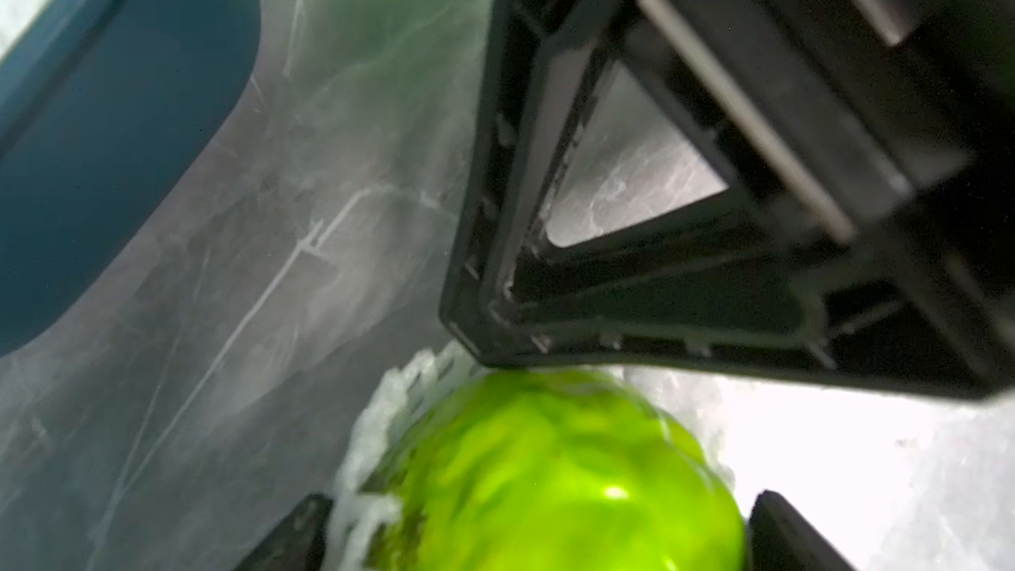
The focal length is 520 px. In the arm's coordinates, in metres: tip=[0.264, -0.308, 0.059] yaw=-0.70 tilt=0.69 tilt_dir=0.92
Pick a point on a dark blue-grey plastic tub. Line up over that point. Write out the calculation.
Dark blue-grey plastic tub: at (37, 183)
Going straight down, the gripper lands at: (552, 518)
Offset right in the image ~ -0.110 m
Offset up in the image ~ 0.061 m
Image right, in the arm's axes = (cos(yaw), sin(yaw)) = (cos(-0.70), sin(-0.70)) = (0.765, -0.644)
Image up, in the arm's axes = (-sin(yaw), cos(yaw)) = (0.644, 0.765)
Move = offset right * image right + offset up * image up = -0.110 * (0.765, -0.644) + 0.061 * (0.644, 0.765) = (-0.045, 0.118) m
New position = tip + move = (0.264, -0.308) + (-0.045, 0.118) = (0.219, -0.190) m
Distance to move = sqrt((-0.045)**2 + 0.118**2) = 0.126 m
Lined up before moving (within 0.02 m)? 0.126 >= 0.02, so no
